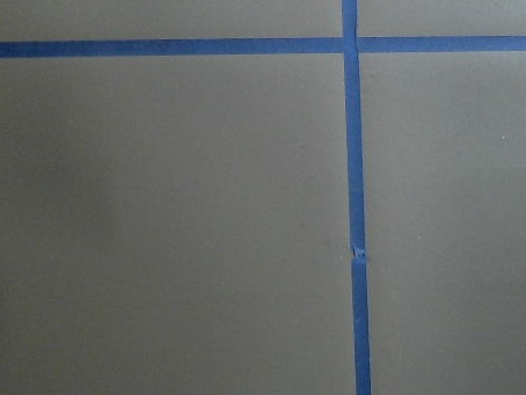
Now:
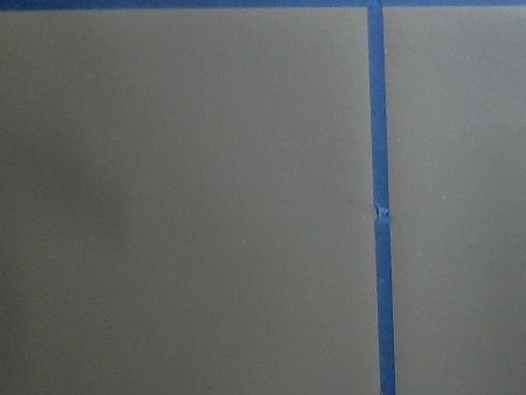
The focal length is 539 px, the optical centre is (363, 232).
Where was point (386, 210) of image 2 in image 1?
[362, 250]
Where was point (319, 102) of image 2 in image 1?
[296, 145]
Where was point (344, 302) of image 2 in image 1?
[322, 341]
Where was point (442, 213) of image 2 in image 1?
[417, 253]
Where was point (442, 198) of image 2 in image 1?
[417, 238]
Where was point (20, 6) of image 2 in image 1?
[2, 53]
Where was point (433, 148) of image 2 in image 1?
[408, 190]
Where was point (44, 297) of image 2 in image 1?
[25, 338]
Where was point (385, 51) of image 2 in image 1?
[361, 96]
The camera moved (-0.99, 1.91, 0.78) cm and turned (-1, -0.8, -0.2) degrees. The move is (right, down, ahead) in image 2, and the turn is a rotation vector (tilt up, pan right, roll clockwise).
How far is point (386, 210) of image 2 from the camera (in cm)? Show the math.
In image 1: (362, 250)
Lens distortion: small
Without the rotation = (362, 250) rotated by (1, 0.8, 0.2) degrees = (369, 241)
Shift in y = 241 - 210 = 31 px
Pixels from centre = 241 - 232 = 9 px
Depth = (focal length * move down - pixels from centre * move ahead) / shift = (539 * 1.91 - 9 * 0.78) / 31 = (1029.49 - 7.02) / 31 = 1022.47 / 31 = 33.0 cm
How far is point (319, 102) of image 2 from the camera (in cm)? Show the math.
In image 1: (296, 145)
Lens distortion: small
Without the rotation = (296, 145) rotated by (1, 0.8, 0.2) degrees = (304, 135)
Shift in y = 135 - 102 = 33 px
Pixels from centre = 135 - 232 = -97 px
Depth = (focal length * move down - pixels from centre * move ahead) / shift = (539 * 1.91 - (-97) * 0.78) / 33 = (1029.49 - (-75.66)) / 33 = 1105.15 / 33 = 33.5 cm
